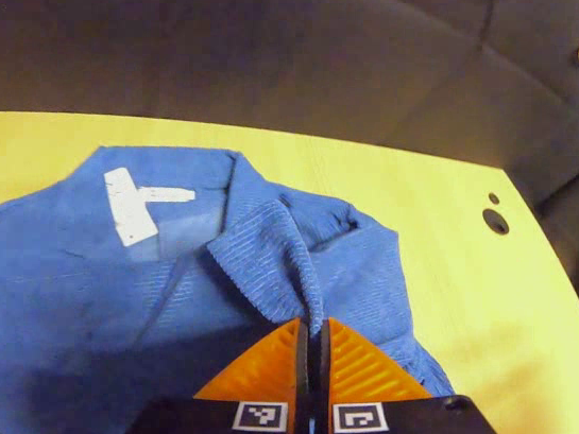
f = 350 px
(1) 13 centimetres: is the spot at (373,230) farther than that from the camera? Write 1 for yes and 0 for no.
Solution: 1
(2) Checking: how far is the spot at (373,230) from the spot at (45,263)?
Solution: approx. 30.2 centimetres
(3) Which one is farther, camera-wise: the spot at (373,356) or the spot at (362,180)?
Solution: the spot at (362,180)
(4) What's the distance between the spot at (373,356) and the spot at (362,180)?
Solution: approx. 33.6 centimetres
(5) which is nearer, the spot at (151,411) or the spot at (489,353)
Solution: the spot at (151,411)
